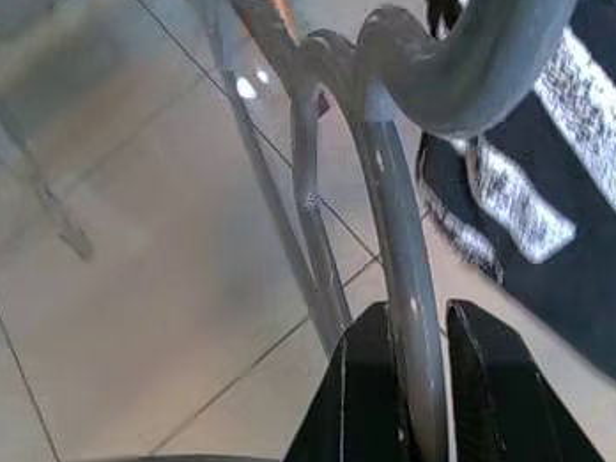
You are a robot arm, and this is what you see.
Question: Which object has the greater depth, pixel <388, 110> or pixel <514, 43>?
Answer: pixel <388, 110>

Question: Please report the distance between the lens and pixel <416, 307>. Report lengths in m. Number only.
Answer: 0.086

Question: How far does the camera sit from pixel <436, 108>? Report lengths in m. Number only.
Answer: 0.070

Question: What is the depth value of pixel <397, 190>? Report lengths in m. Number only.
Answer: 0.092

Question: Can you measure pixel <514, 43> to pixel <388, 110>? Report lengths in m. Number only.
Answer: 0.033

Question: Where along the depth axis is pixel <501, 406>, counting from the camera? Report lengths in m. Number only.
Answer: 0.074

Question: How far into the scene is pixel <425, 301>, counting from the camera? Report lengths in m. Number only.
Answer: 0.088

